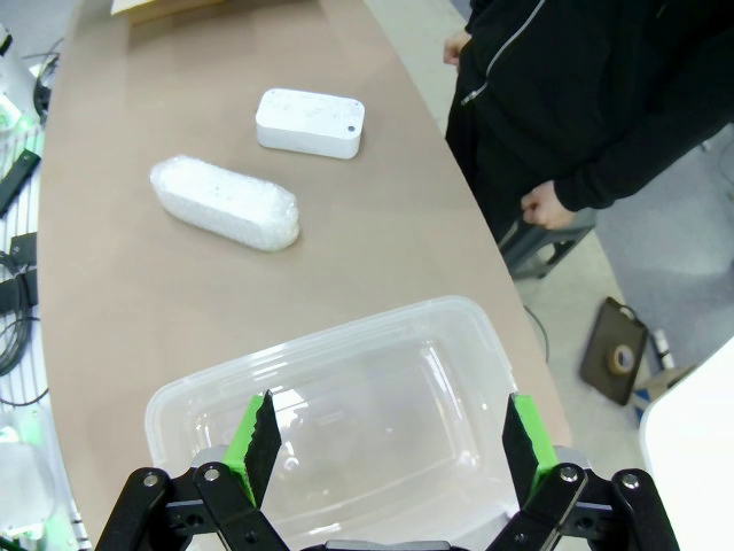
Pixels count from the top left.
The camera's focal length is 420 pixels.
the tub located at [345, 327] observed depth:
0.37 metres
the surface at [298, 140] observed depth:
0.50 metres
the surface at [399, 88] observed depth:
0.59 metres
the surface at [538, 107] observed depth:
0.54 metres
